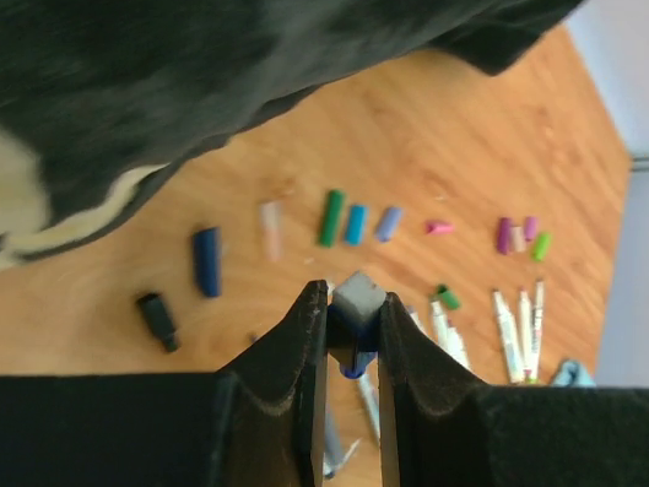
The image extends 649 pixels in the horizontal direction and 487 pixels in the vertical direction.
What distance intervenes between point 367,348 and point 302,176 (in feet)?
0.737

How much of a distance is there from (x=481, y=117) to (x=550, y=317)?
304 mm

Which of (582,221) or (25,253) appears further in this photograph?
(582,221)

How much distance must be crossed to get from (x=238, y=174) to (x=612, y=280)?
2.633ft

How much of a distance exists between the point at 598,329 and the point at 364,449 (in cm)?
56.2

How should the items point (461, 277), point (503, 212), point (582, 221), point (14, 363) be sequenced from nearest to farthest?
point (14, 363) < point (461, 277) < point (503, 212) < point (582, 221)

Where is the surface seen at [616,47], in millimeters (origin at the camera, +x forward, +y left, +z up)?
(669, -430, 289)

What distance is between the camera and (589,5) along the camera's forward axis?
2.040 feet

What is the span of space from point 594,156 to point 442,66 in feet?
1.392

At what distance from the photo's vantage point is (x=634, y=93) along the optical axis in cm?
74.0

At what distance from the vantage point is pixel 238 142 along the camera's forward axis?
30.5 centimetres

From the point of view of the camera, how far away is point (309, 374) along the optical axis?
83mm

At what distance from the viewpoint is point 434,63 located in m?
0.438

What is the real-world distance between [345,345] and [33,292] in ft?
0.580

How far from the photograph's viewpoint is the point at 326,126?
0.354m

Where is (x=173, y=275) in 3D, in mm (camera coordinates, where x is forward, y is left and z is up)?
(280, 86, -18)

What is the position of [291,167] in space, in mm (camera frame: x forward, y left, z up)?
(333, 22, 52)

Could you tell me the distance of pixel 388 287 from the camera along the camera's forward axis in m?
0.405

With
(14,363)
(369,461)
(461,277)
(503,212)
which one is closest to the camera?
(14,363)

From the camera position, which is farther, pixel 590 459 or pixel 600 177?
pixel 600 177

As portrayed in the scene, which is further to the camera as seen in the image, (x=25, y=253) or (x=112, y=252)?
(x=112, y=252)

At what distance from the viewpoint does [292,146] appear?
13.13 inches

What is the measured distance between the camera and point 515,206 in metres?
0.553
